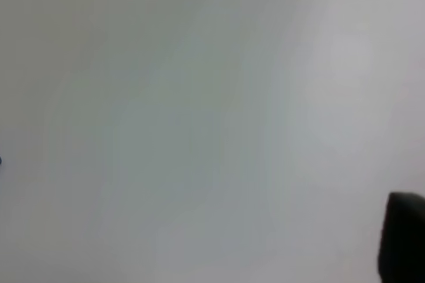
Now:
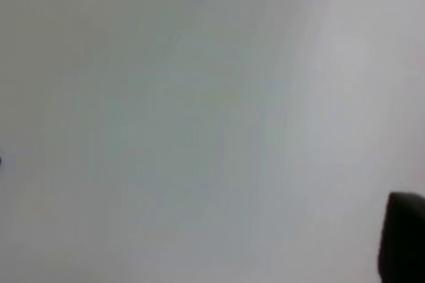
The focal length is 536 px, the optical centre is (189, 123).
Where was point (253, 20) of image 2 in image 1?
[253, 21]
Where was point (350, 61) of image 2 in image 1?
[350, 62]
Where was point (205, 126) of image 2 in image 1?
[205, 127]
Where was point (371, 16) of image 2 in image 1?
[370, 16]
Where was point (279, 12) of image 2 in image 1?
[279, 13]
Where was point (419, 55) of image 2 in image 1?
[418, 56]
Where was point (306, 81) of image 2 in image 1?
[305, 82]
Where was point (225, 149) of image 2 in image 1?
[225, 149]
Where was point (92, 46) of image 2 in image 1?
[92, 47]
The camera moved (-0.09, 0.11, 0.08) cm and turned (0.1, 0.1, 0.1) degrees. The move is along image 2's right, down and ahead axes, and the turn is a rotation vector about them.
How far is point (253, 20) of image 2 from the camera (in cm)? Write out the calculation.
Same point in image 1: (253, 21)
Lens distortion: small
With the camera's turn undone = (253, 21) rotated by (-0.1, -0.1, -0.1) degrees = (252, 22)
Parallax in y = 22 − 20 = 2 px, too small to triangulate
Estimated depth ≈ 51.1 cm
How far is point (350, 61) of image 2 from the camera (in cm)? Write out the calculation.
Same point in image 1: (350, 62)
Lens distortion: small
With the camera's turn undone = (350, 62) rotated by (-0.1, -0.1, -0.1) degrees = (349, 63)
Parallax in y = 63 − 61 = 2 px, too small to triangulate
Estimated depth ≈ 47.6 cm
